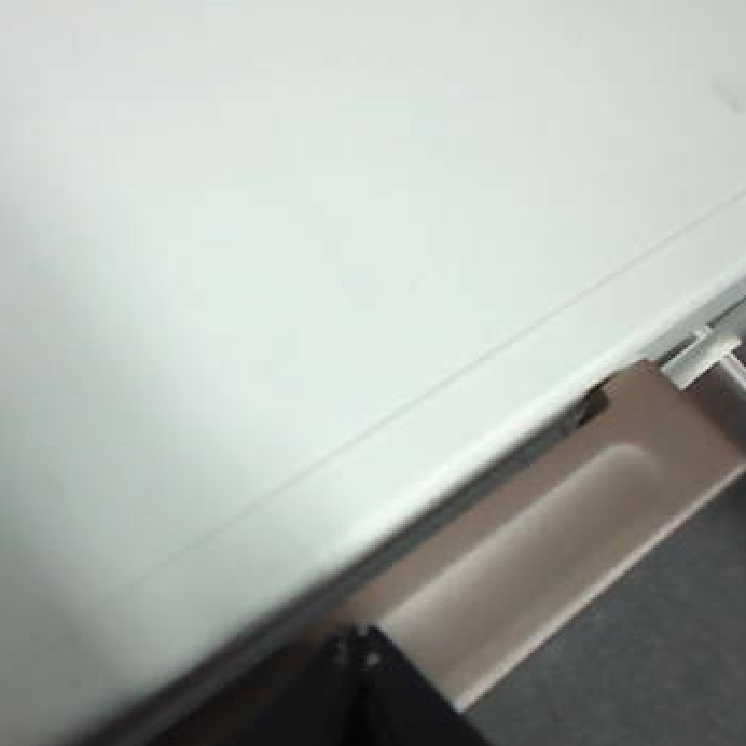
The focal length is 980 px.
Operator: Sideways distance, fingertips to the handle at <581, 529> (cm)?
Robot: 3.5 cm right.
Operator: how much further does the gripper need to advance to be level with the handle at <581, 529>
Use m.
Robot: Around 0.037 m.
